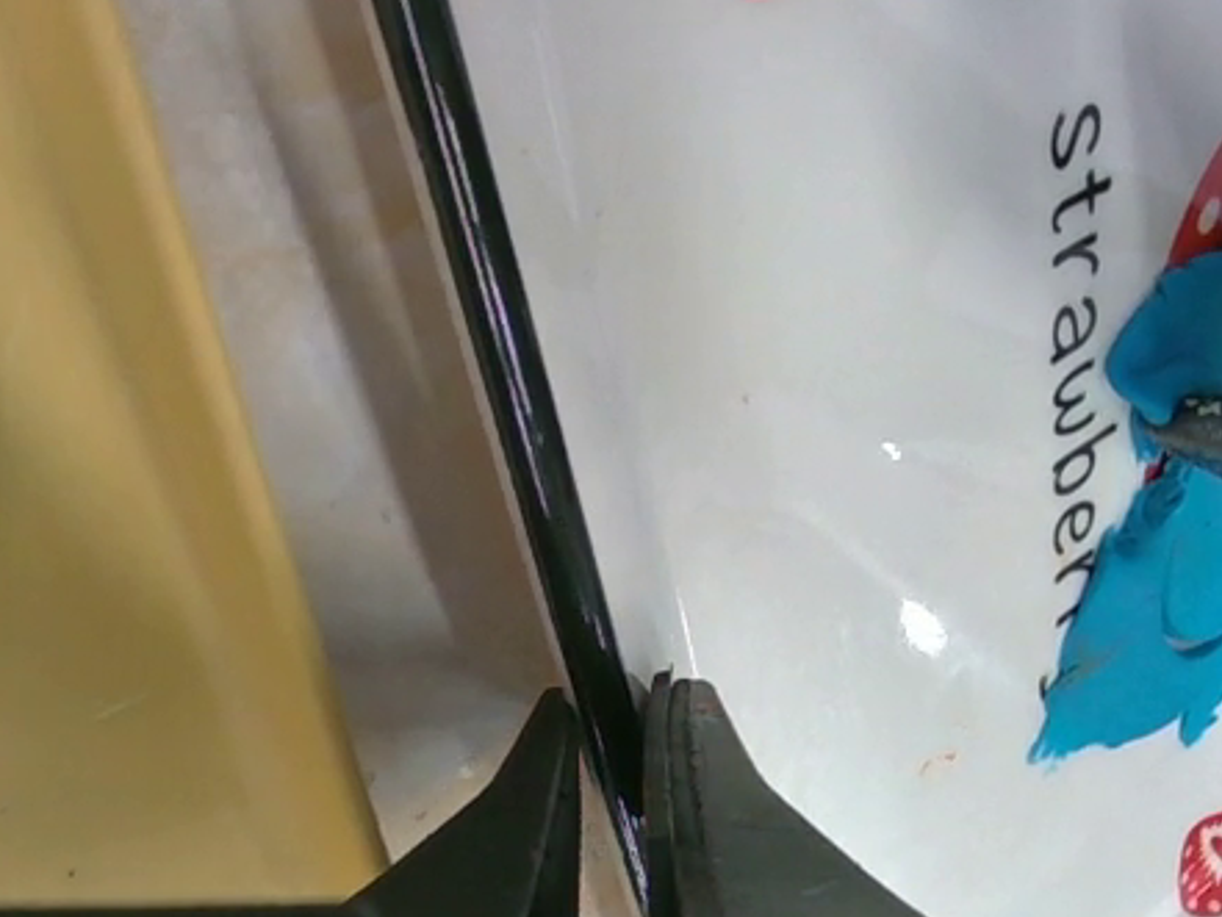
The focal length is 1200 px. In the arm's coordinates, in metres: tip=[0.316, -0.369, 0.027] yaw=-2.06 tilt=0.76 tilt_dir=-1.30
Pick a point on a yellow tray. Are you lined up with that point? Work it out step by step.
Yellow tray: pixel (87, 752)
Going straight down, the gripper lands at: (632, 712)
Offset right in the picture: about -0.061 m
Offset up in the picture: about 0.012 m (measured parallel to the ground, though from here the point appears below the landing spot)
Picture right, in the arm's axes = (cos(yaw), sin(yaw)) = (cos(-2.06), sin(-2.06)) = (-0.470, -0.883)
Picture up, in the arm's axes = (-sin(yaw), cos(yaw)) = (0.883, -0.470)
Move = offset right * picture right + offset up * picture up = -0.061 * (-0.470, -0.883) + 0.012 * (0.883, -0.470) = (0.039, 0.048) m
Target = tip + move = (0.316, -0.369) + (0.039, 0.048) = (0.355, -0.321) m
Distance to move = sqrt(0.039^2 + 0.048^2) = 0.062 m
Lined up (within 0.02 m)? 0.062 >= 0.02, so no
